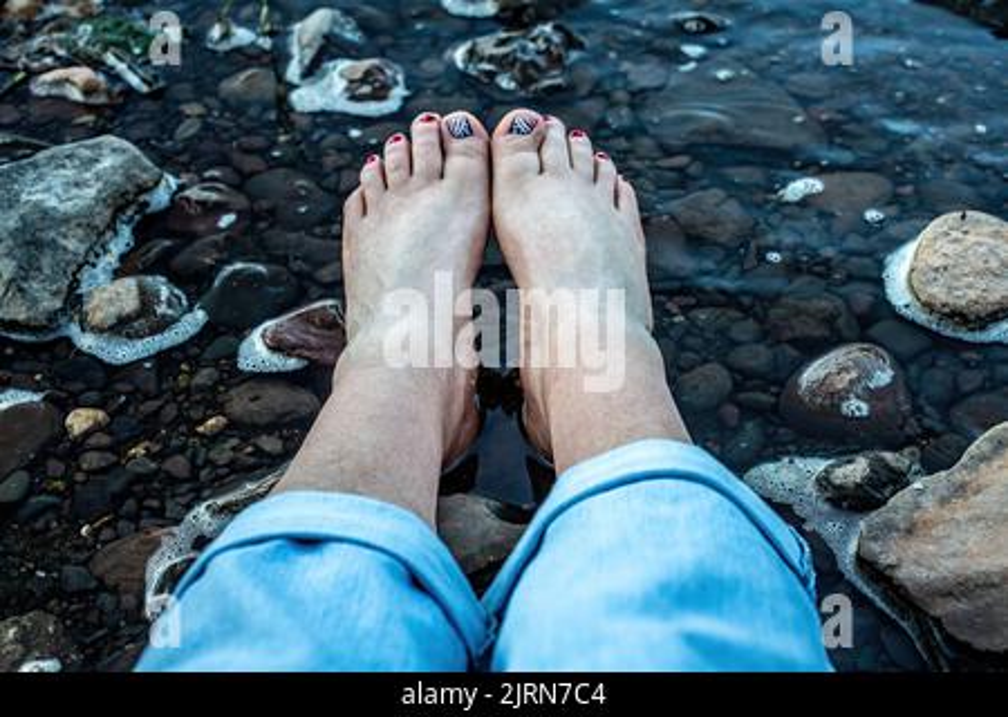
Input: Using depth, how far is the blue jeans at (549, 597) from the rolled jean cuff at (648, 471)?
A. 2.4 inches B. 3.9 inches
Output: B
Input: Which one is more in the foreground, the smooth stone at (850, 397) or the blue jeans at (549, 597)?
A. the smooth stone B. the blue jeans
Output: B
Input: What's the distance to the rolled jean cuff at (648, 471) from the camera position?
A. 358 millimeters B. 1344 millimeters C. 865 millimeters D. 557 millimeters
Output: C
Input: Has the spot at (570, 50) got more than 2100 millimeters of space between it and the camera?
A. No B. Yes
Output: A
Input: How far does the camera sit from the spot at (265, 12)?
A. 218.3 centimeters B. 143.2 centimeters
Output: B
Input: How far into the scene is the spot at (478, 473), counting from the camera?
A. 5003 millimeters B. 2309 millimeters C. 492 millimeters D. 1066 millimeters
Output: D
